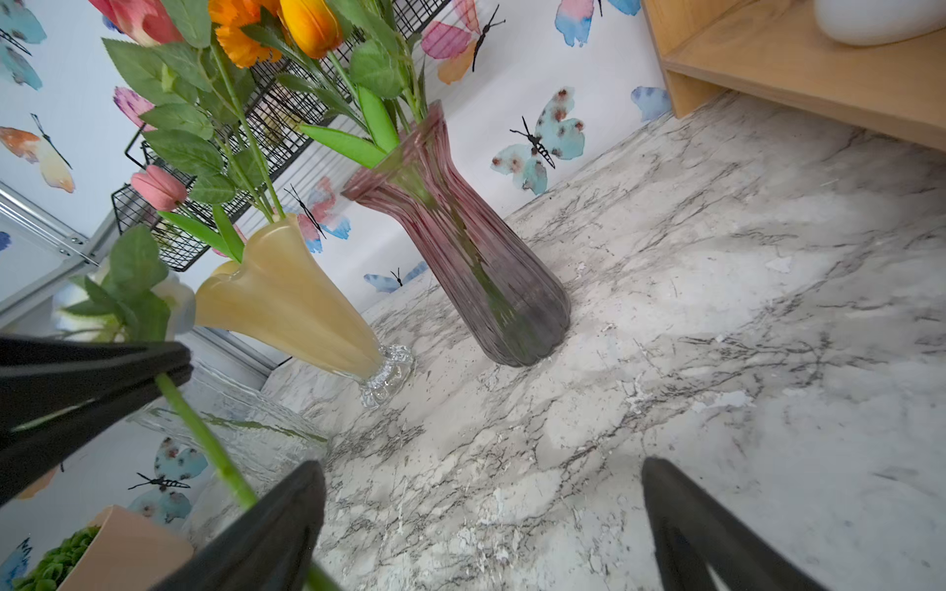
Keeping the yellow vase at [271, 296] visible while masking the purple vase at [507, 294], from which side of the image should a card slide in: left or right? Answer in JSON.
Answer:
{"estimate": "right"}
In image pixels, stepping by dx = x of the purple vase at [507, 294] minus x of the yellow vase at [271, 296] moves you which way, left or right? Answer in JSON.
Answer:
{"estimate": "right"}
